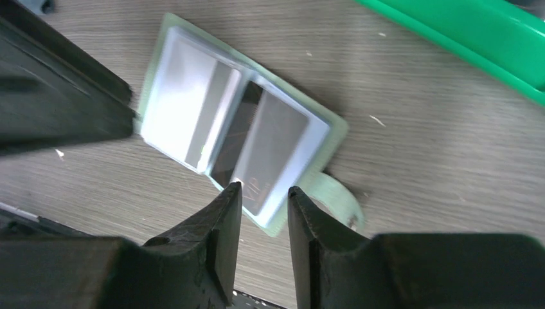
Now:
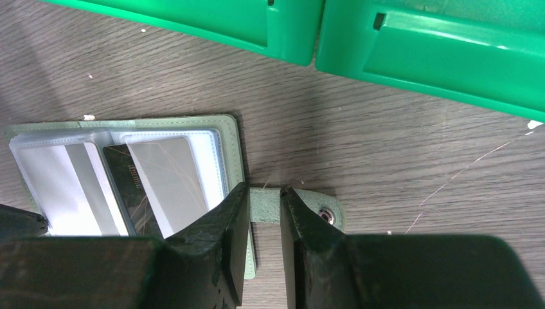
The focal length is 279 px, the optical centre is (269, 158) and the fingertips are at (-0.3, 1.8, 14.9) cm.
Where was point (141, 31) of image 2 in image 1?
[379, 34]
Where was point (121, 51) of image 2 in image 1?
[351, 44]
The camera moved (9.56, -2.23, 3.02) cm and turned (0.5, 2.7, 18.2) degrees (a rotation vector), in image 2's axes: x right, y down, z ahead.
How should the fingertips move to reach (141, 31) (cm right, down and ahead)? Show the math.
Same point in image 1: (379, 34)
Lens distortion: small
With the camera's turn undone = (379, 34) rotated by (-0.5, -2.7, -18.2) degrees = (321, 13)
Shift in x = 321 - 141 = 180 px
Pixels from centre = 321 - 269 = 52 px
Depth = (focal length * move right - pixels from centre * move ahead) / shift = (279 * 9.56 - 52 * 3.02) / 180 = (2667.24 - 157.04) / 180 = 2510.2 / 180 = 13.9 cm
Right of the camera = (x - centre x) * depth / focal length = (141 - 269) * 13.9 / 279 = -6.4 cm
Down from the camera = (y - centre y) * depth / focal length = (31 - 158) * 13.9 / 279 = -6.3 cm
Offset = (right, down, depth) - fingertips = (-6.4, -6.3, 13.9) - (-0.3, 1.8, 14.9) = (-6.1, -8.1, -1.0) cm
Would closing now pinch that exact spot? no
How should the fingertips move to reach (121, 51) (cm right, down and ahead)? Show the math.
Same point in image 1: (351, 44)
Lens distortion: small
With the camera's turn undone = (351, 44) rotated by (-0.5, -2.7, -18.2) degrees = (298, 30)
Shift in x = 298 - 121 = 177 px
Pixels from centre = 298 - 269 = 29 px
Depth = (focal length * move right - pixels from centre * move ahead) / shift = (279 * 9.56 - 29 * 3.02) / 177 = (2667.24 - 87.58) / 177 = 2579.66 / 177 = 14.6 cm
Right of the camera = (x - centre x) * depth / focal length = (121 - 269) * 14.6 / 279 = -7.7 cm
Down from the camera = (y - centre y) * depth / focal length = (51 - 158) * 14.6 / 279 = -5.6 cm
Offset = (right, down, depth) - fingertips = (-7.7, -5.6, 14.6) - (-0.3, 1.8, 14.9) = (-7.4, -7.4, -0.3) cm
Would closing now pinch that exact spot? no
